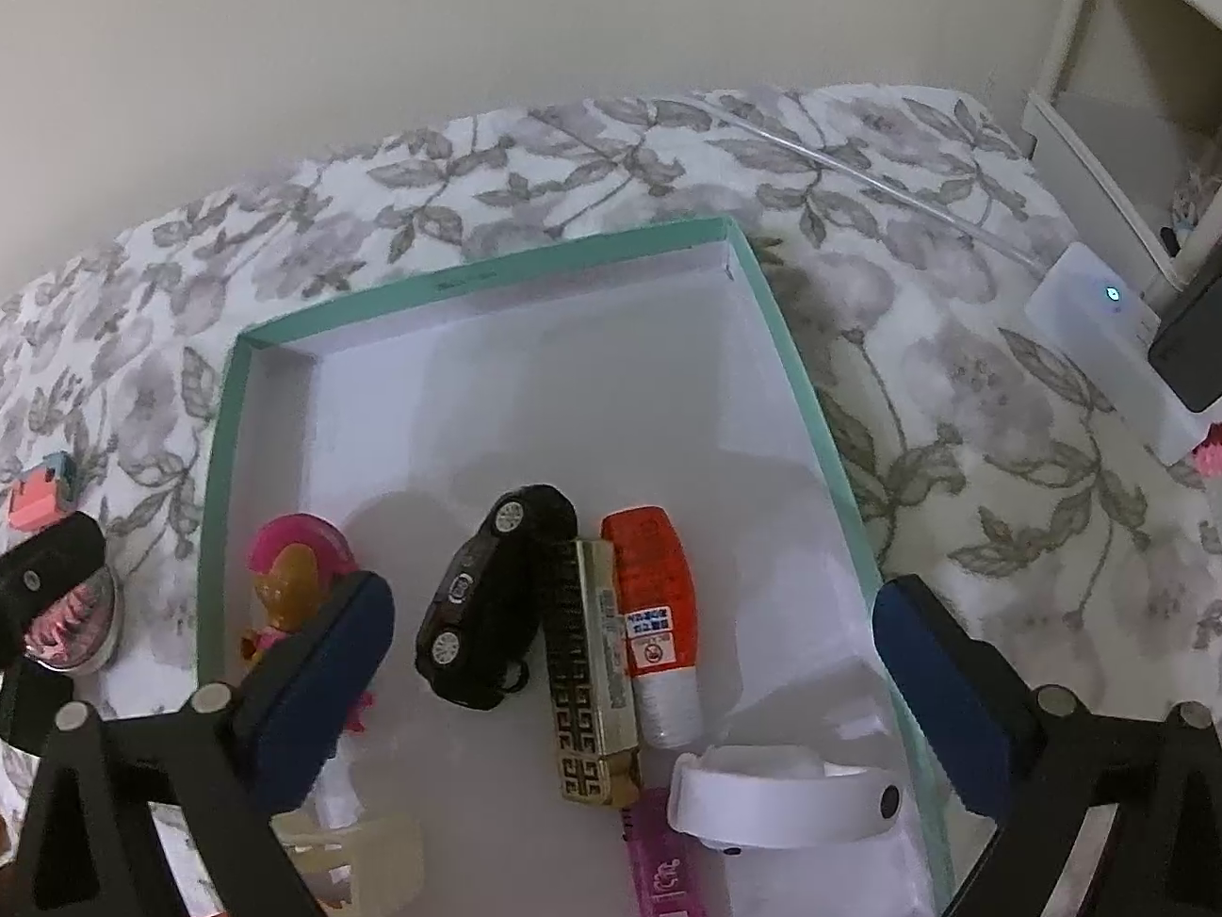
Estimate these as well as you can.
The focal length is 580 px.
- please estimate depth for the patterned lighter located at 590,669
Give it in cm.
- about 15.1 cm
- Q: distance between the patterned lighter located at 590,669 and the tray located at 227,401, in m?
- about 0.188 m
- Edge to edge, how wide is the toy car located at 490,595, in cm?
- about 3.1 cm
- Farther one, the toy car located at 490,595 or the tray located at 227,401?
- the tray
